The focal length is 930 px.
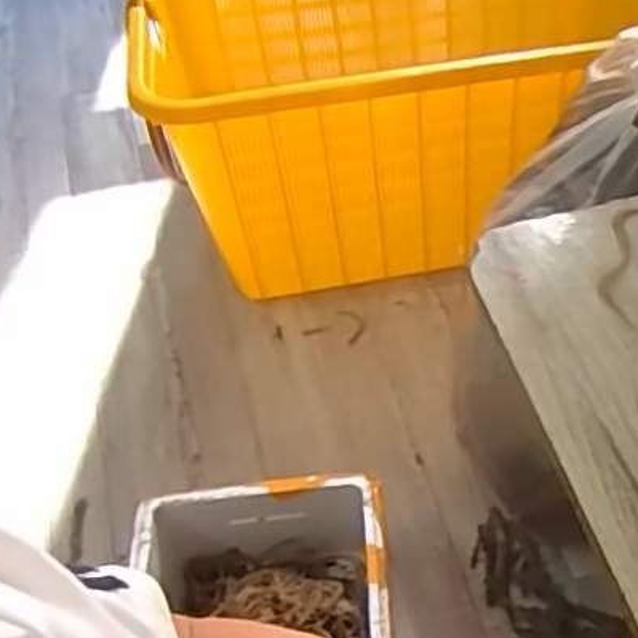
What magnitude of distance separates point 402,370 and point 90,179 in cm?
79.7

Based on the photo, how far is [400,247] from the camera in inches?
57.62

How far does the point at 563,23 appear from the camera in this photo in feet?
5.29

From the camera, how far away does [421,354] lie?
1369 millimetres

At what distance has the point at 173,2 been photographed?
5.531 ft

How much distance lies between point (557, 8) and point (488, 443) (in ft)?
2.95

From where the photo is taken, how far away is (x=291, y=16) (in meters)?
1.73

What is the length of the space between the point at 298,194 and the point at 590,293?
0.73 m

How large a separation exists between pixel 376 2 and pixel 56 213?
701mm

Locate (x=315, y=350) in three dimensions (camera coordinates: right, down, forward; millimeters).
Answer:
(-2, 50, 1446)

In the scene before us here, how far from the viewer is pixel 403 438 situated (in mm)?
1292

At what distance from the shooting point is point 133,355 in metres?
1.48

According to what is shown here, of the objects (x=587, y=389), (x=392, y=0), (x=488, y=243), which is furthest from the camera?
(x=392, y=0)

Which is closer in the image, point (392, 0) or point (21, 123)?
point (392, 0)

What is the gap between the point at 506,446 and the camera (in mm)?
1033

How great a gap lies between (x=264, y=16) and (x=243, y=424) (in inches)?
30.34

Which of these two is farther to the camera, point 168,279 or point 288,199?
point 168,279

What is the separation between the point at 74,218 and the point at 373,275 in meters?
0.63

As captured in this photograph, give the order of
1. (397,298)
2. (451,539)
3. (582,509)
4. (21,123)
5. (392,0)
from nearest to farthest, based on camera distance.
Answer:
(582,509) → (451,539) → (397,298) → (392,0) → (21,123)

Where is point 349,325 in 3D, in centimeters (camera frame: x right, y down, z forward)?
(4.9, 1.1, 145.2)

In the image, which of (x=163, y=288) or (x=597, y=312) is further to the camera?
(x=163, y=288)

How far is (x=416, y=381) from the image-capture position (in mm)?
1342

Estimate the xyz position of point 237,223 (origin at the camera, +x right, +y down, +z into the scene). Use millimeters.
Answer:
(-113, -137, 1389)
